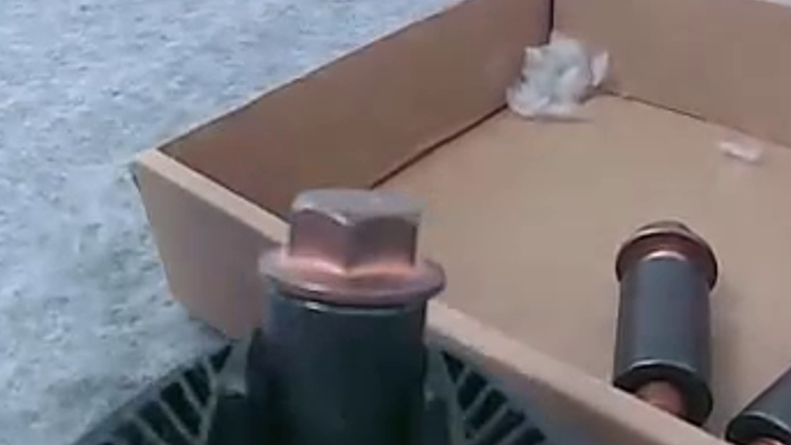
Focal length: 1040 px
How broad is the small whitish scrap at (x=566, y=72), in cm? 2.1 cm
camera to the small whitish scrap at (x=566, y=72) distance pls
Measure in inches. 12.2 in
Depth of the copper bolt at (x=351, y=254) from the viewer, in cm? 11.2 cm
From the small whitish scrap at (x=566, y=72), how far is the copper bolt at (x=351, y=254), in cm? 20.7 cm
